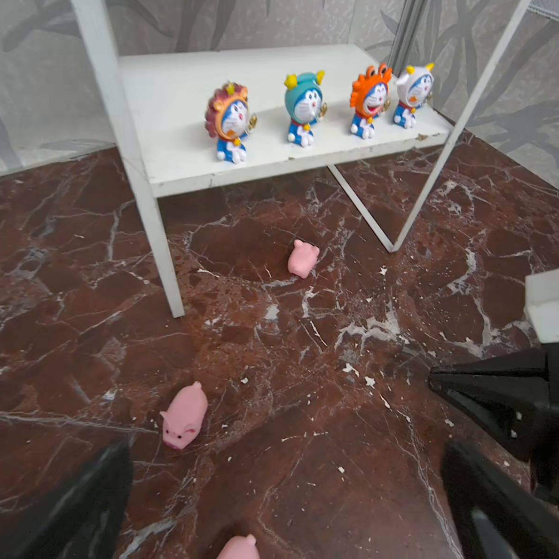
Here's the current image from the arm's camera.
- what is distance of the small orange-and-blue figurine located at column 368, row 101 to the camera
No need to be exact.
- 252mm
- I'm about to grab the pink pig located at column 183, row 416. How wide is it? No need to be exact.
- 32mm
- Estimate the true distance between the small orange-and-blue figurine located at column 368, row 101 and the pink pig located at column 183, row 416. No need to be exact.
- 284mm
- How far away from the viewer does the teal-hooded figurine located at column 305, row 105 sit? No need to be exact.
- 235mm
